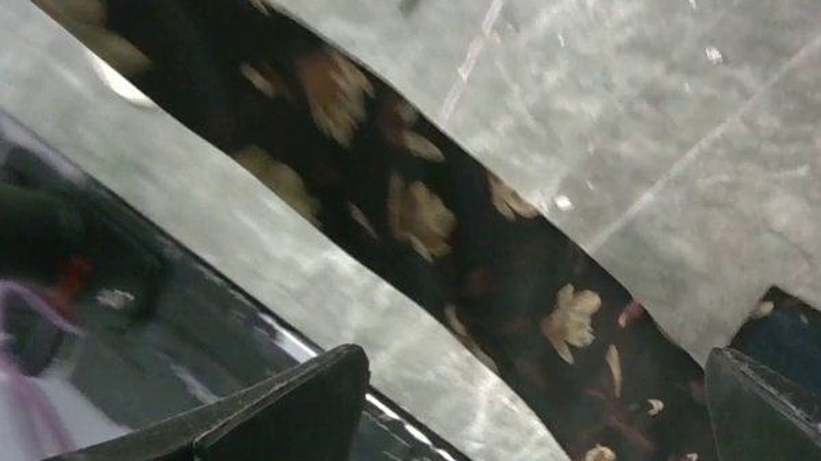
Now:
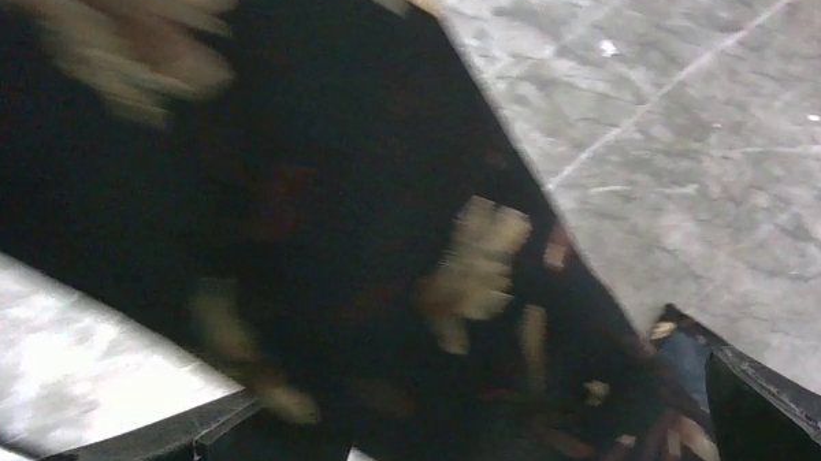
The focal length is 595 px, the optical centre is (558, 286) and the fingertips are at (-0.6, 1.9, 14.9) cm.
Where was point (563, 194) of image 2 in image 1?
[672, 189]
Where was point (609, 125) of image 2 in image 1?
[715, 122]
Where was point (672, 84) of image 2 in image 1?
[781, 73]
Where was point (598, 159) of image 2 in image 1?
[704, 154]
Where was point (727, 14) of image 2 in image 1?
out of view
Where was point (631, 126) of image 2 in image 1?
[737, 120]
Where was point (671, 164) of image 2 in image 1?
[779, 150]
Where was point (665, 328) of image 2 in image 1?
[768, 308]
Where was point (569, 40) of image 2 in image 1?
[678, 57]
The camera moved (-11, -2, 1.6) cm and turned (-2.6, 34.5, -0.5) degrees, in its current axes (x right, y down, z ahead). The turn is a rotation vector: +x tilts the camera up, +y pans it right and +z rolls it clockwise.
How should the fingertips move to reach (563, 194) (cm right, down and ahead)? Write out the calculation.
In image 1: (672, 189)
Lens distortion: small
Corrected for the turn = (672, 189) rotated by (2.6, -34.5, 0.5) degrees = (298, 152)
Disparity in x = 298 − 563 = -265 px
Pixels from centre = 298 − 558 = -260 px
Depth = (focal length × move right − pixels from centre × move ahead) ÷ disparity = (595 × (-11) − (-260) × 1.6) ÷ (-265) = (-6545 − (-416)) ÷ (-265) = -6129 ÷ (-265) = 23.1 cm
Right of the camera = (x − centre x) × depth ÷ focal length = (563 − 558) × 23.1 ÷ 595 = 0.2 cm
Down from the camera = (y − centre y) × depth ÷ focal length = (194 − 286) × 23.1 ÷ 595 = -3.6 cm
Offset = (right, down, depth) − fingertips = (0.2, -3.6, 23.1) − (-0.6, 1.9, 14.9) = (0.8, -5.5, 8.2) cm
Between the fingers? no
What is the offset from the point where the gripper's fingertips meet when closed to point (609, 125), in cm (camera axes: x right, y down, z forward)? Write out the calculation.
In image 1: (715, 122)
Lens distortion: small
Corrected for the turn = (715, 122) rotated by (2.6, -34.5, 0.5) degrees = (346, 87)
Disparity in x = 346 − 609 = -263 px
Pixels from centre = 346 − 558 = -212 px
Depth = (focal length × move right − pixels from centre × move ahead) ÷ disparity = (595 × (-11) − (-212) × 1.6) ÷ (-263) = (-6545 − (-339.2)) ÷ (-263) = -6205.8 ÷ (-263) = 23.6 cm
Right of the camera = (x − centre x) × depth ÷ focal length = (609 − 558) × 23.6 ÷ 595 = 2.0 cm
Down from the camera = (y − centre y) × depth ÷ focal length = (125 − 286) × 23.6 ÷ 595 = -6.4 cm
Offset = (right, down, depth) − fingertips = (2.0, -6.4, 23.6) − (-0.6, 1.9, 14.9) = (2.6, -8.3, 8.7) cm
Between the fingers? no
